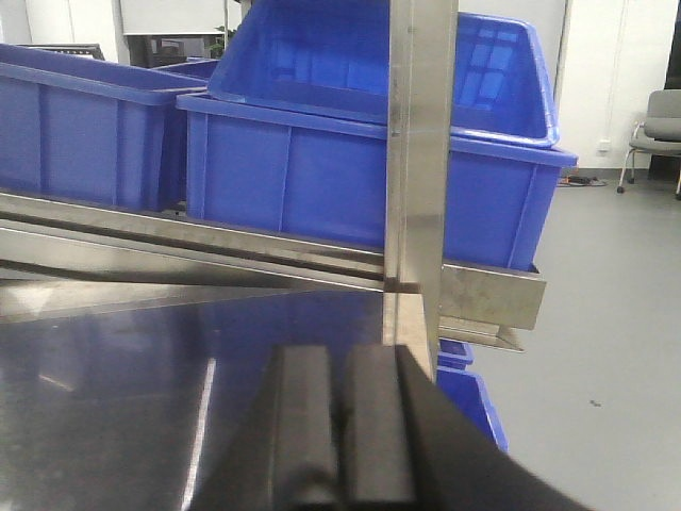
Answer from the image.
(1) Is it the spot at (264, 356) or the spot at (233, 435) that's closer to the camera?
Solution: the spot at (233, 435)
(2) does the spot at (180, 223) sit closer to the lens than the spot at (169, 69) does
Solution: yes
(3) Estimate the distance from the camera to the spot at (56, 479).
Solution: 30.7 cm
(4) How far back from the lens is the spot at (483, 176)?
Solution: 62.3 cm
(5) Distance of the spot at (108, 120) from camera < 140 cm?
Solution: yes
